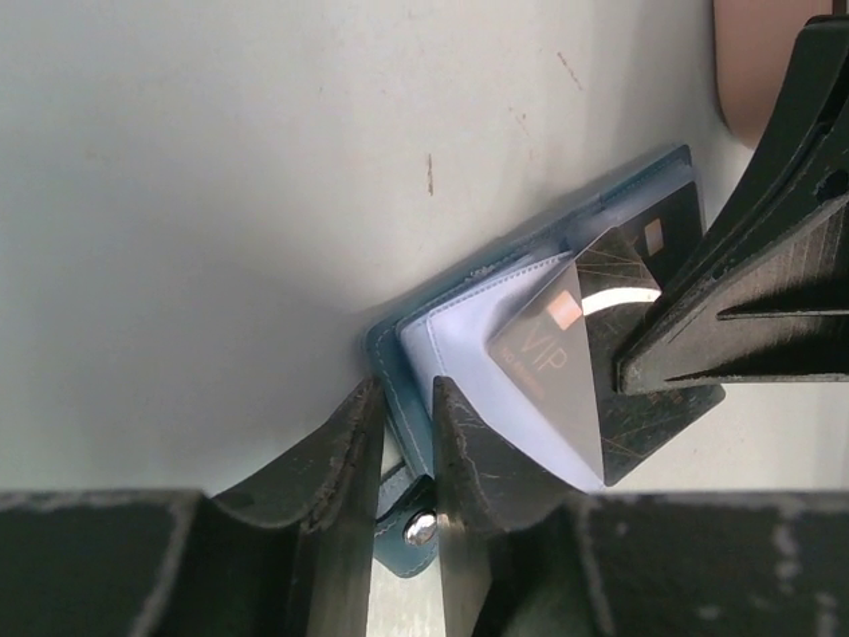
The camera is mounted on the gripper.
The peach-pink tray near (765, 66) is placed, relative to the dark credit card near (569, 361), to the right in this shot.
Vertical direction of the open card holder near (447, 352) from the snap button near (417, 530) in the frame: up
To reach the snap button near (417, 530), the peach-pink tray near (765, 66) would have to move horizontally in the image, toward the left.
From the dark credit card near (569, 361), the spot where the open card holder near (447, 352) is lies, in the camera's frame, 3.9cm to the left, 0.4cm up and 2.4cm back.
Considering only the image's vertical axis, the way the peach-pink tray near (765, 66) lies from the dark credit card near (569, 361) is up.
